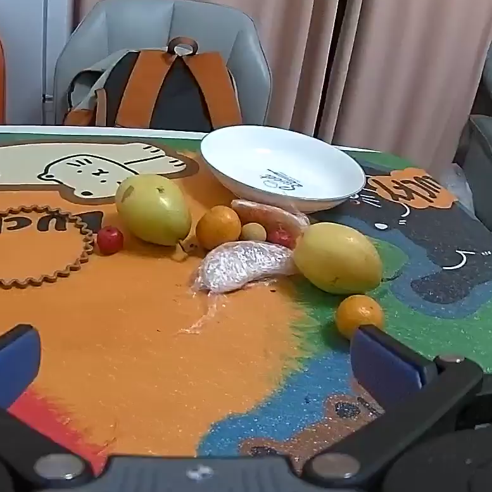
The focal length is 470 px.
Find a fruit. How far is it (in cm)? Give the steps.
Position in the image: (334, 255)
Endpoints: (328, 291), (351, 228)
Size in pixels = √((351 − 328)² + (291 − 228)²) = 67 px
Real size ≈ 5.8 cm
Depth = focal length × real size ÷ size in pixels = 470 × 5.8 ÷ 67 = 40.7 cm
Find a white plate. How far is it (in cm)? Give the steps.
Position in the image: (278, 167)
Endpoints: (201, 149), (362, 186)
Size in pixels = √((362 − 201)² + (186 − 149)²) = 165 px
Real size ≈ 19.7 cm
Depth = focal length × real size ÷ size in pixels = 470 × 19.7 ÷ 165 = 56.1 cm
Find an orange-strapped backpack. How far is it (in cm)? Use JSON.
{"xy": [183, 90], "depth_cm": 91.4}
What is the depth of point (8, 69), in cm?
112.7
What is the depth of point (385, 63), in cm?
174.0
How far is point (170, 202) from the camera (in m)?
0.41
